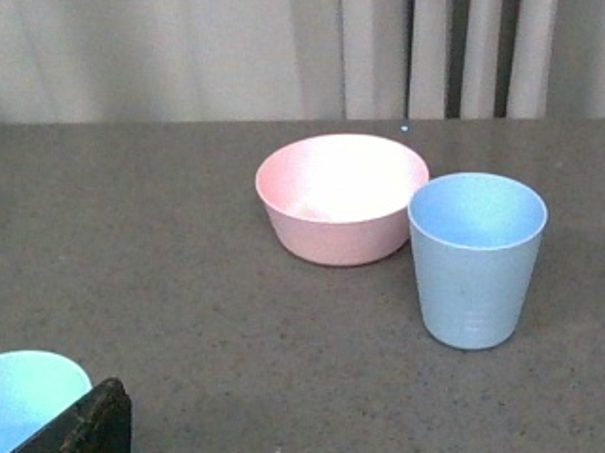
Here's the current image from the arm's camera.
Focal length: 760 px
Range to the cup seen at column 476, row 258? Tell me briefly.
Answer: 387 mm or so.
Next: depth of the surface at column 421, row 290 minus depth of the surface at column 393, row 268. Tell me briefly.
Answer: Just about -76 mm.
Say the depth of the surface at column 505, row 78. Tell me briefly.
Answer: It's 695 mm away.
